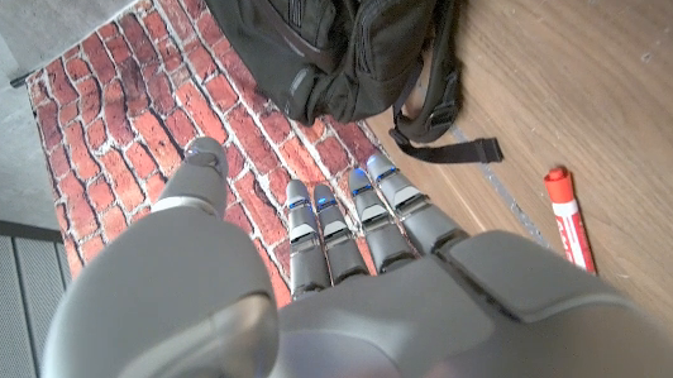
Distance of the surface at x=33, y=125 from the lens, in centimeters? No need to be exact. 98 centimeters
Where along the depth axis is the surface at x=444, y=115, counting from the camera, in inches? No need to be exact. 14 inches
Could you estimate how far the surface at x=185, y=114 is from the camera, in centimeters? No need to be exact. 72 centimeters
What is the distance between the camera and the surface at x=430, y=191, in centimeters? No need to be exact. 55 centimeters
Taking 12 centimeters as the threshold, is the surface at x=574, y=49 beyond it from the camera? yes
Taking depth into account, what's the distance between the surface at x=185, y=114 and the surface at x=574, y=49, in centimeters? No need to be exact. 76 centimeters
